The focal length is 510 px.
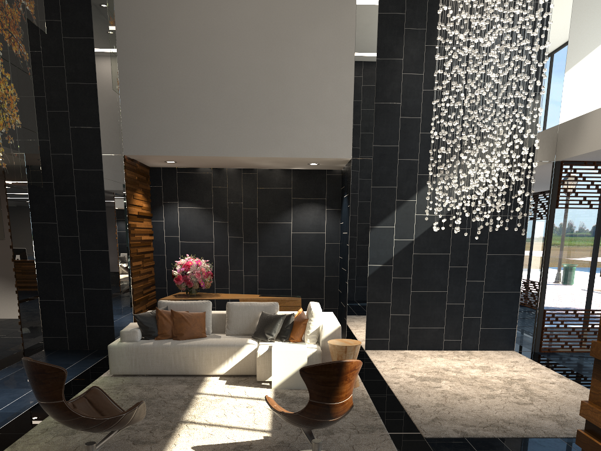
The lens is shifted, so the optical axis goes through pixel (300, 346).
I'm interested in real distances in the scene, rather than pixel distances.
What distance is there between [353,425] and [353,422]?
0.08 meters

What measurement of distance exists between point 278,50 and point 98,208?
332 centimetres

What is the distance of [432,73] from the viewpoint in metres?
6.97

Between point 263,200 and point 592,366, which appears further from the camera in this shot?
point 263,200

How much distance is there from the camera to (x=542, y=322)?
25.3ft

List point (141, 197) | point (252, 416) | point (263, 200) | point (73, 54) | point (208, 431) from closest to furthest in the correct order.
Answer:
1. point (208, 431)
2. point (252, 416)
3. point (73, 54)
4. point (141, 197)
5. point (263, 200)

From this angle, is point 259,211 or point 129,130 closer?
point 129,130

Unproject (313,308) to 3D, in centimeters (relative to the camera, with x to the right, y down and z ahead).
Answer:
(16, -48, 616)

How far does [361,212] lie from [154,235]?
3594 mm

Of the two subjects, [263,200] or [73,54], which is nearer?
[73,54]

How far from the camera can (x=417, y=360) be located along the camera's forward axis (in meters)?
7.21

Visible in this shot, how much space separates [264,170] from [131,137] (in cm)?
223

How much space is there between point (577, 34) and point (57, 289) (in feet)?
26.7

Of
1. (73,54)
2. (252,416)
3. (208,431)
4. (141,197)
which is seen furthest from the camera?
(141,197)

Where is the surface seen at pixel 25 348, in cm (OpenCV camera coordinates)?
(-415, 2, 765)

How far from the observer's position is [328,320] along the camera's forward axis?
20.8ft

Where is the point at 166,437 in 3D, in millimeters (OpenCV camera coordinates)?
(-1158, 785, 4387)

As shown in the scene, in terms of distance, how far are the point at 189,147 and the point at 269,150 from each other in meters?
1.13

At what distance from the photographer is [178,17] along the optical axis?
674 cm

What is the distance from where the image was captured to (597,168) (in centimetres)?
720

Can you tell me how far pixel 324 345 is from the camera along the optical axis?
617 centimetres

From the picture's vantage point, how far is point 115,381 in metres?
6.03

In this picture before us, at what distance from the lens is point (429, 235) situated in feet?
24.4
